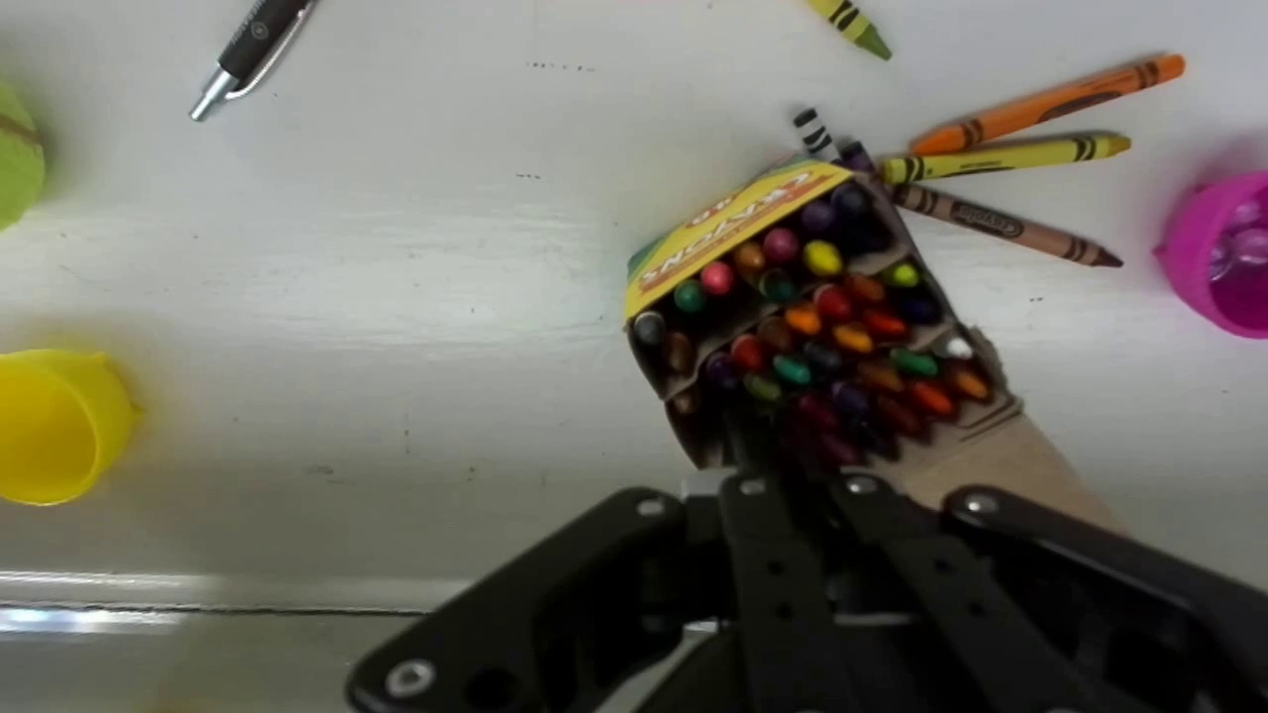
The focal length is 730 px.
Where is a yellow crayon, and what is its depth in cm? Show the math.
Location: (1090, 147)
Endpoints: (881, 173), (1130, 142)
Size in the image = √((1130 - 881)² + (173 - 142)²) = 251 px
True size ≈ 8.8 cm
Distance from the camera = focal length · true size / size in the image = 730 · 8.8 / 251 = 25.6 cm
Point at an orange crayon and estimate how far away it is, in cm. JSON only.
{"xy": [1120, 82], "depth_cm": 24.9}
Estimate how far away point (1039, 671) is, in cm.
7.6
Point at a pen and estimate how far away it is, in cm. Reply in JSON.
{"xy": [240, 55], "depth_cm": 24.6}
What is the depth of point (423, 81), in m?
0.26
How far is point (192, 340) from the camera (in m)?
0.29
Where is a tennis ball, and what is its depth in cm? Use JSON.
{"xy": [20, 137], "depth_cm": 24.0}
